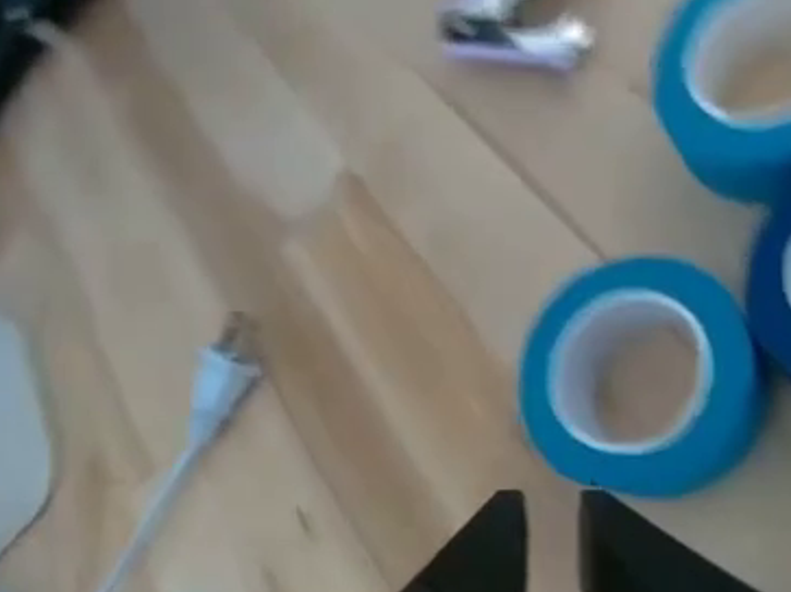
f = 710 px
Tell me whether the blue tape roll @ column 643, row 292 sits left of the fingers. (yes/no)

No.

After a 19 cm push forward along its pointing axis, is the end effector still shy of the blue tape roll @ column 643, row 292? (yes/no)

No.

